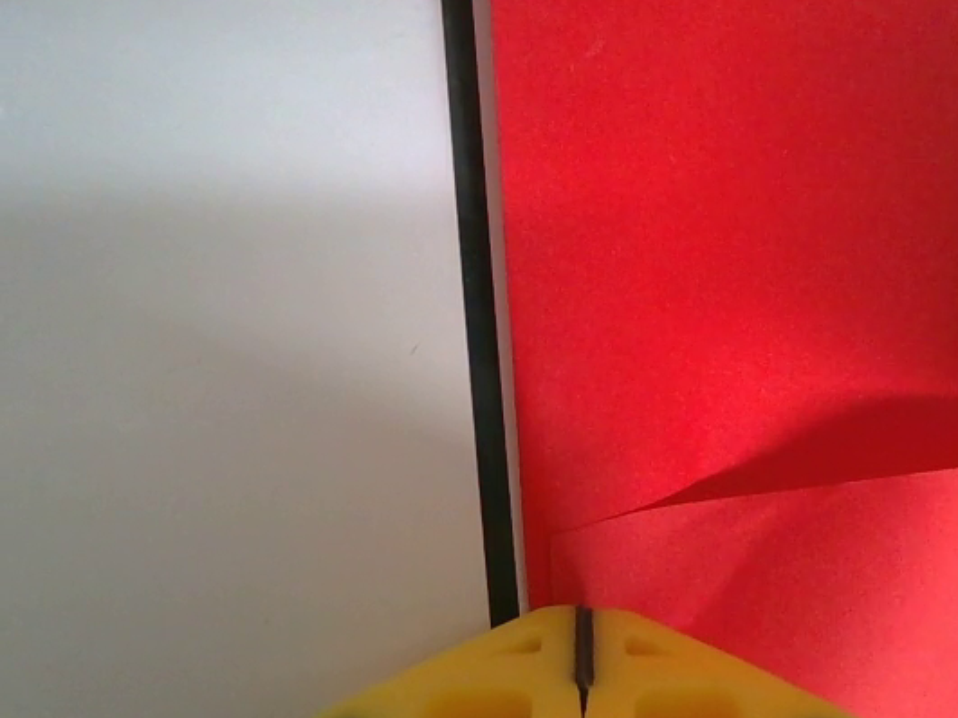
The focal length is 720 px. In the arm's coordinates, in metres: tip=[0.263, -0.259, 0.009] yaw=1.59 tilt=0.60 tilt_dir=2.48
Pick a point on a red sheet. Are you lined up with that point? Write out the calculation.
Red sheet: at (832, 309)
Going straight down, the gripper lands at: (579, 640)
Offset right in the picture ~ 0.042 m
Offset up in the picture ~ 0.045 m
Picture right, in the arm's axes = (cos(yaw), sin(yaw)) = (cos(1.59), sin(1.59)) = (-0.019, 1.000)
Picture up, in the arm's axes = (-sin(yaw), cos(yaw)) = (-1.000, -0.019)
Move = offset right * picture right + offset up * picture up = 0.042 * (-0.019, 1.000) + 0.045 * (-1.000, -0.019) = (-0.046, 0.041) m
New position = tip + move = (0.263, -0.259) + (-0.046, 0.041) = (0.217, -0.218) m
Distance to move = sqrt((-0.046)**2 + 0.041**2) = 0.062 m
Lined up (within 0.02 m)? 0.062 >= 0.02, so no
